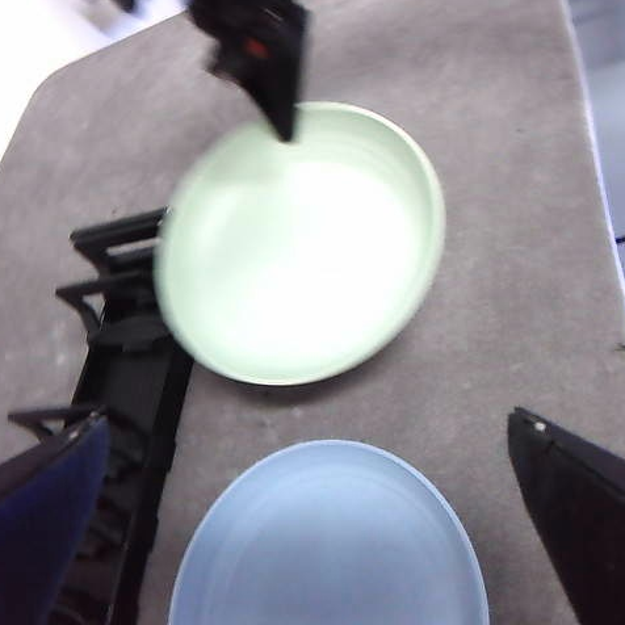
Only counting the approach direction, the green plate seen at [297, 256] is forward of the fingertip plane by 33.0 centimetres.
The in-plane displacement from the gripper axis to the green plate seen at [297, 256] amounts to 1.0 centimetres left and 5.0 centimetres down.
